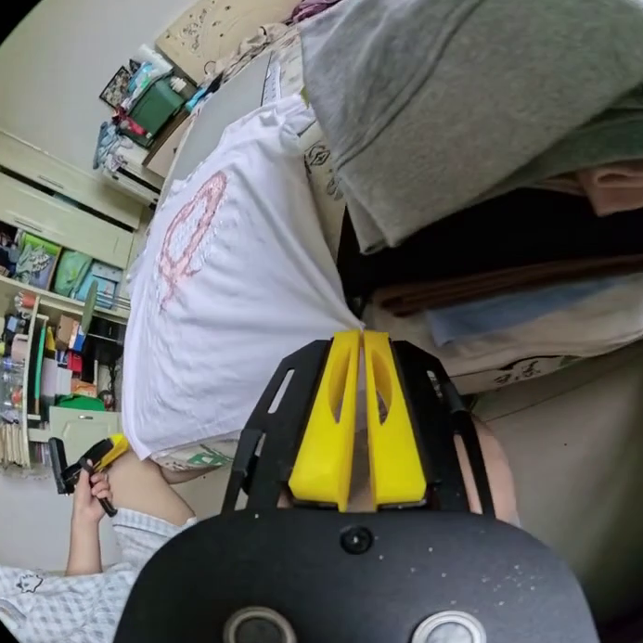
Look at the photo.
Is the spot at (x=282, y=315) less than 7 inches out from the lens? (yes/no)
No

Distance, the spot at (x=199, y=267) to the spot at (x=316, y=253)? Give it in inches. Leave out the unit.
11.3

Estimate depth: the spot at (x=324, y=104). Give it in inches. Leave out the unit.
6.7

